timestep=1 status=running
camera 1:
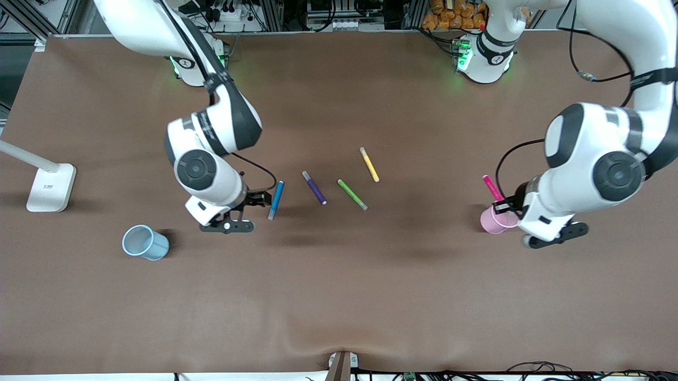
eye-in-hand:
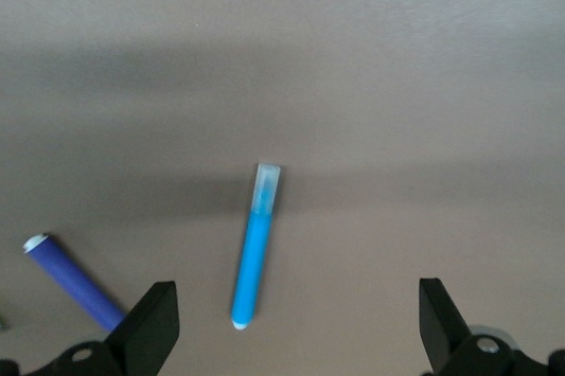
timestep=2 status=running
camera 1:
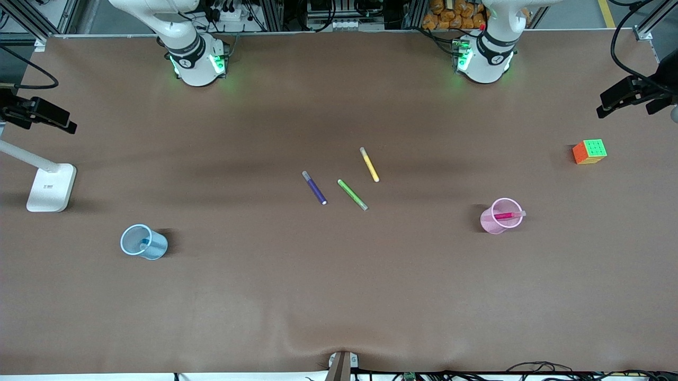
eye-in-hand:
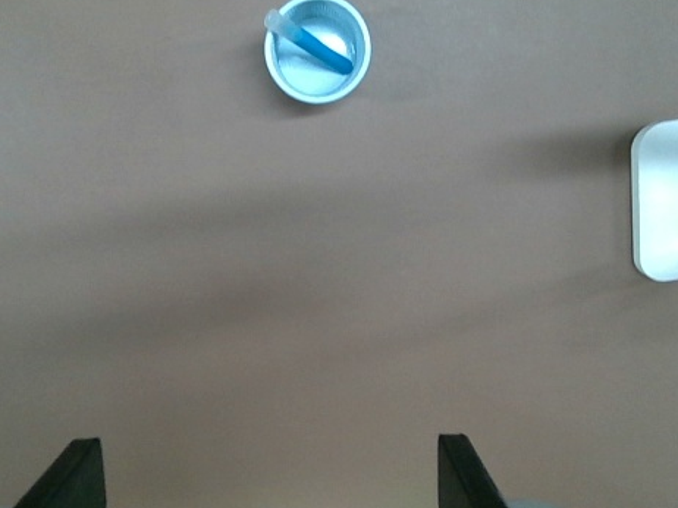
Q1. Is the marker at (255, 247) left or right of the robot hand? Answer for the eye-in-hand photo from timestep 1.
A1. Left

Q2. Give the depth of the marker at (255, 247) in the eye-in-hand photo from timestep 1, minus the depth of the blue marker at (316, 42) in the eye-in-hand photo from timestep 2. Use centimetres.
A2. -21.8 cm

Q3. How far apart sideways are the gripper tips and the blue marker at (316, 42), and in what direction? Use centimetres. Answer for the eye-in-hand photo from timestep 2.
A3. 2.1 cm to the right

